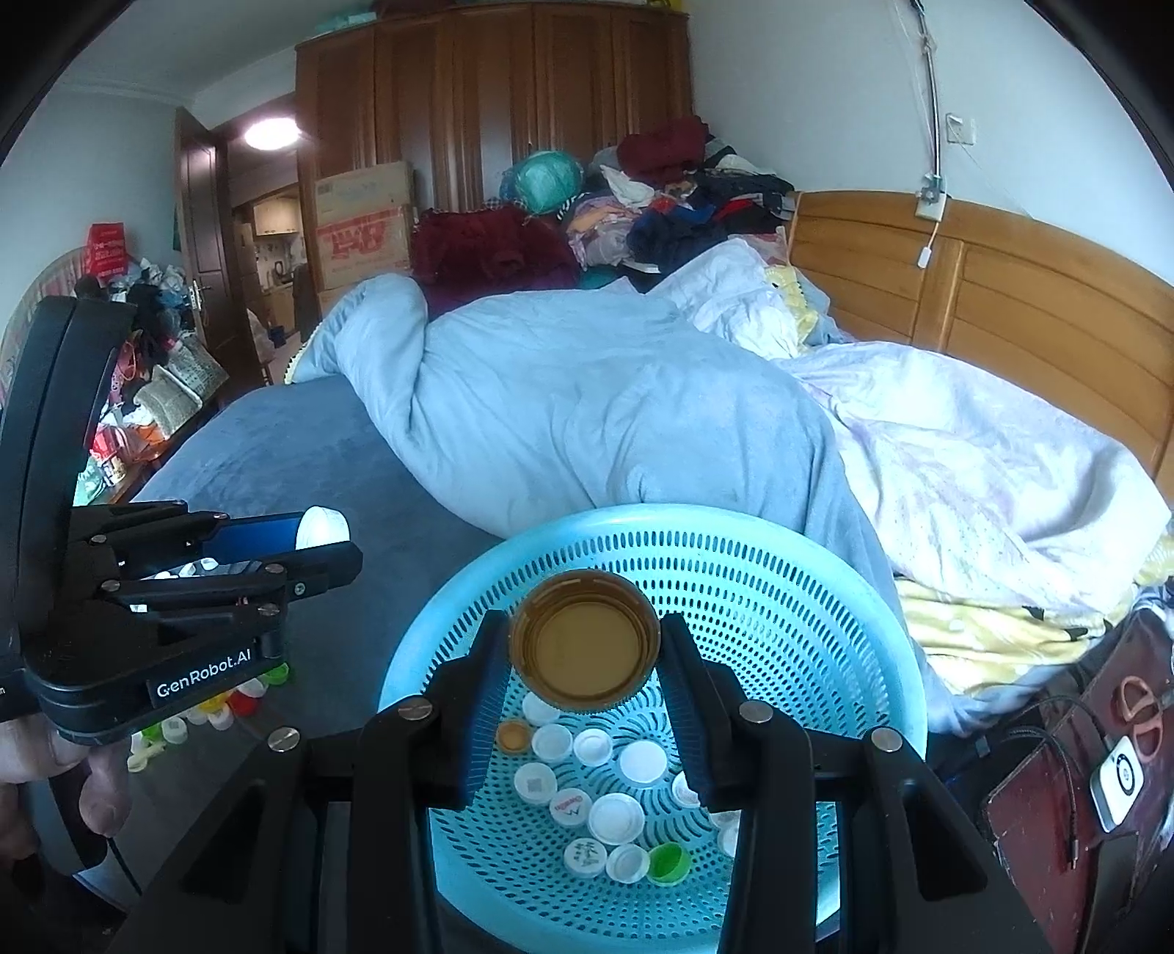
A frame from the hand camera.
Would the large brown lid be too wide for fingers opened to 6.4cm? Reply YES or NO.
Answer: NO.
quick one: does the large brown lid move right or left to get to the light blue perforated basket near column 866, row 587?
Answer: Right.
Relative to where the light blue perforated basket near column 866, row 587 is, is the large brown lid farther from the lens or closer to it?
Answer: Closer.
